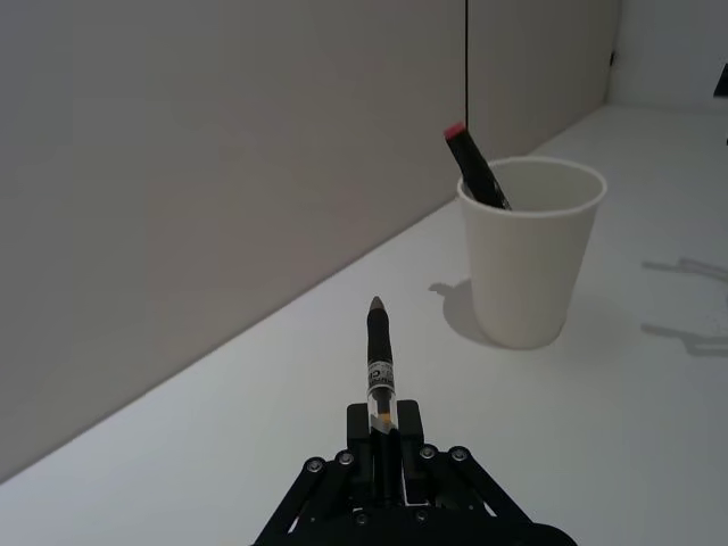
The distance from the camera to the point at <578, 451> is 9.6 in.
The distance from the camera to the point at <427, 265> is 16.5 in.
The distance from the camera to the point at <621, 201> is 19.0 in.
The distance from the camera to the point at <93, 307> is 10.9 in.
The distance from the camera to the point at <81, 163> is 9.8 in.
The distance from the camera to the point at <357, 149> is 15.6 in.
